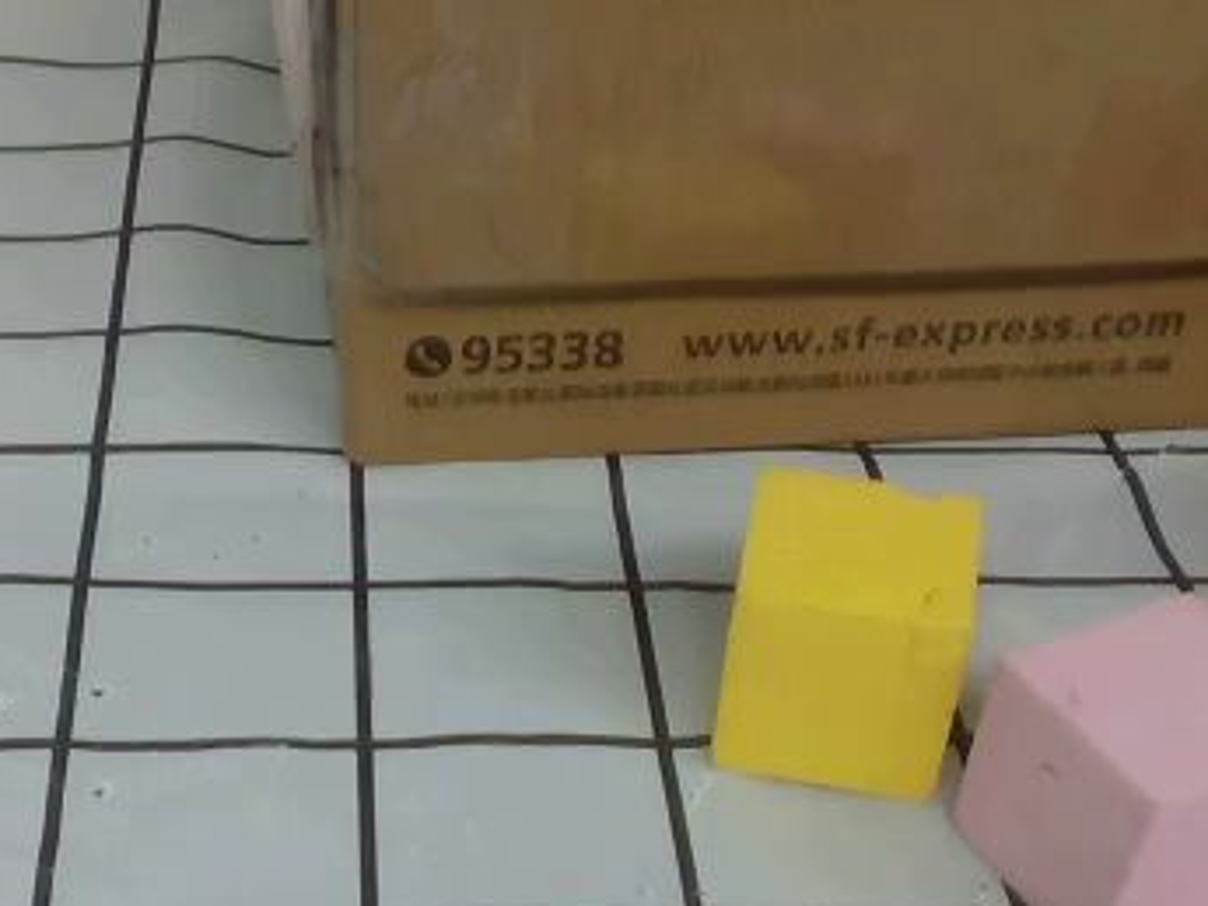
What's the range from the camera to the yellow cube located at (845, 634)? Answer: 32.0 centimetres
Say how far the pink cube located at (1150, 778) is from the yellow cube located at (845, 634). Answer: 5.0 centimetres
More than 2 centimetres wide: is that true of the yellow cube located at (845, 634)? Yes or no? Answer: Yes
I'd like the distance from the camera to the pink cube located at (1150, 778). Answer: 29.2 centimetres
